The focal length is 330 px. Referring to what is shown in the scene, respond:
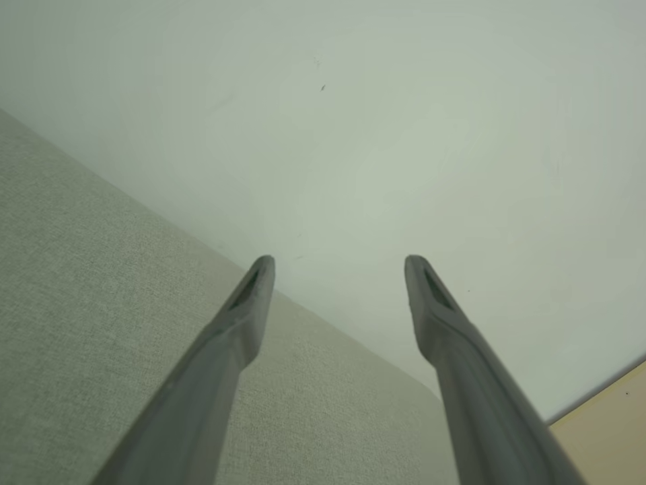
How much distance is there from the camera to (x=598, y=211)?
719 mm

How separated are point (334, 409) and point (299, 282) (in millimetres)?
318

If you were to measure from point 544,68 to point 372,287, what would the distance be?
1.656 feet

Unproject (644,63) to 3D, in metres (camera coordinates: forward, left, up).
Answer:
(0.562, -0.607, 0.337)

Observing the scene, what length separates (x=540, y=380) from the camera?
1.03 m

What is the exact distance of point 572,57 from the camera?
532mm

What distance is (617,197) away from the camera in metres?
0.71

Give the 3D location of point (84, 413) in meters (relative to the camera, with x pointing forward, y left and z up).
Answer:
(0.169, 0.122, -0.088)

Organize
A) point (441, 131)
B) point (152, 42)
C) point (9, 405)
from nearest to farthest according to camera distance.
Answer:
point (9, 405)
point (152, 42)
point (441, 131)

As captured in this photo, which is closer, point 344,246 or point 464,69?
point 464,69

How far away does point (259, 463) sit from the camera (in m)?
0.23

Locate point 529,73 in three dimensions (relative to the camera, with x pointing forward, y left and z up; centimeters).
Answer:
(53.1, -35.0, 28.8)

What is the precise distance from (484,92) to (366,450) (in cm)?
55.2

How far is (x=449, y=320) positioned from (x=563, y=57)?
2.229 feet

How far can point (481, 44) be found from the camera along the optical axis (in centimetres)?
49.3

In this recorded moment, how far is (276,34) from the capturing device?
17.06 inches

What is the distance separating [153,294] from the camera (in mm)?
263

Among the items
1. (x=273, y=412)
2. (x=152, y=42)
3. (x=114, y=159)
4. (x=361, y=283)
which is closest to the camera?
(x=273, y=412)

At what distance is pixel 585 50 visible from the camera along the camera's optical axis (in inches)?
20.82

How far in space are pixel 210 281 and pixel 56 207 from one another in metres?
0.14

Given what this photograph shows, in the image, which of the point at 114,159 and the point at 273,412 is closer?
the point at 273,412

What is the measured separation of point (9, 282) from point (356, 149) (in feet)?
1.49

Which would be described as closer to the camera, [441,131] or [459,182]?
[441,131]
